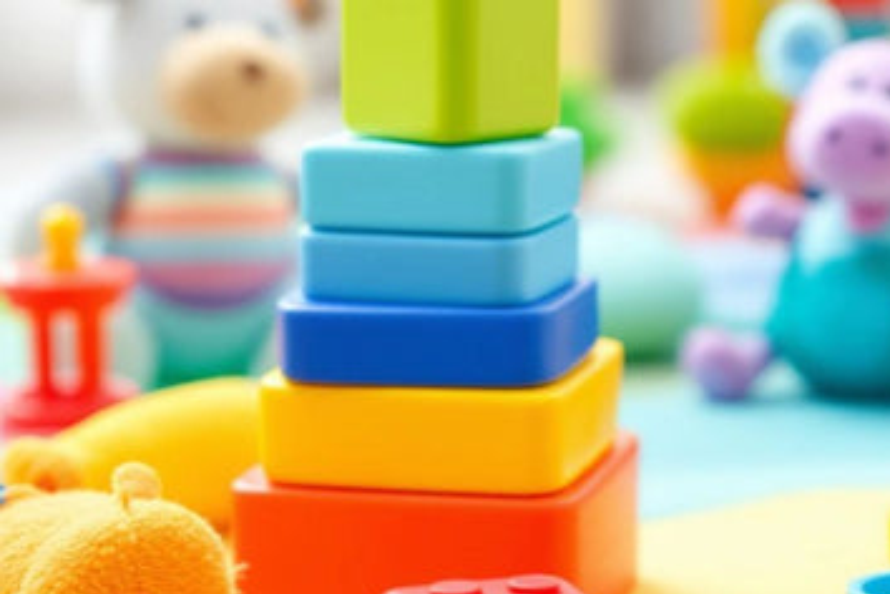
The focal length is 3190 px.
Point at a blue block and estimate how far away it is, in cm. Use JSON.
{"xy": [438, 341], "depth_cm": 71.9}
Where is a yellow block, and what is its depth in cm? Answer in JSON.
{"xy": [443, 434], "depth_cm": 71.8}
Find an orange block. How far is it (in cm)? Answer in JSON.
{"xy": [421, 544], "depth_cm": 71.8}
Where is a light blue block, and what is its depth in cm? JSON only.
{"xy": [441, 184], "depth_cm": 71.9}
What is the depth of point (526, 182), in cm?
72.1
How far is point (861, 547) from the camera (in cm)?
81.4
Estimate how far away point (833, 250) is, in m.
1.011
